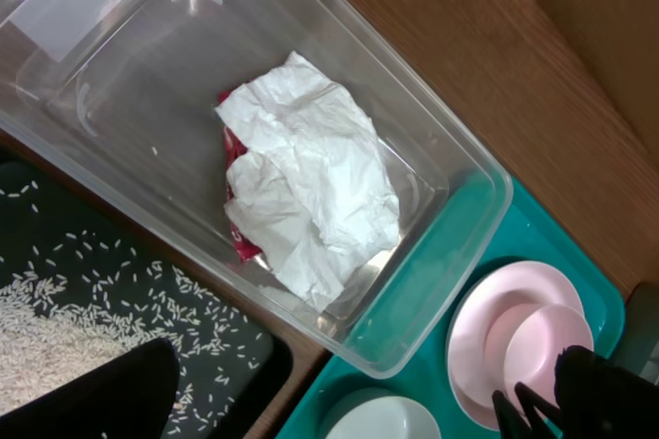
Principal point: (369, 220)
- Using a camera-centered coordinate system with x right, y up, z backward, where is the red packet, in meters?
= (-0.098, 0.053, -0.291)
